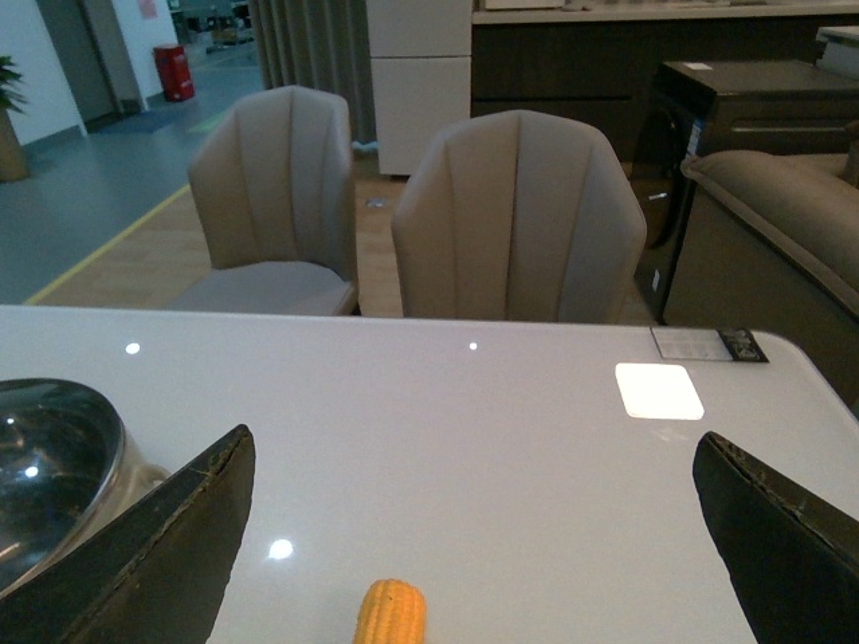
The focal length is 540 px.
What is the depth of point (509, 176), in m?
1.046
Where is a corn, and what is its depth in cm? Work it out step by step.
Location: (392, 617)
Edge pixels: (360, 611), (426, 611)
Apparent size = 426 - 360 = 66 px
True size: about 4.7 cm
Distance from the camera = focal length * true size / apparent size = 540 * 4.7 / 66 = 38.5 cm
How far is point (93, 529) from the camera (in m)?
0.341
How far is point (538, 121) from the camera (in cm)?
101.3
